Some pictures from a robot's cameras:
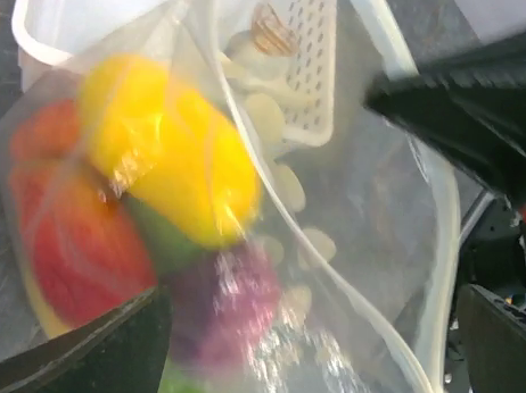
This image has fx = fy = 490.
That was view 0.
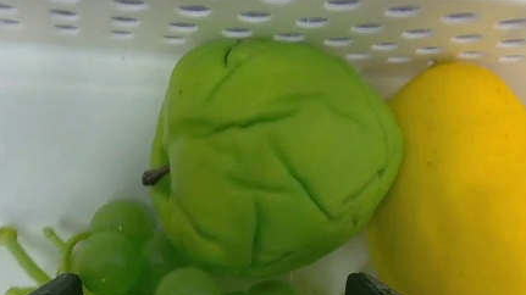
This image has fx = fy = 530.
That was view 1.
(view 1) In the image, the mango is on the right.
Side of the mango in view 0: left.
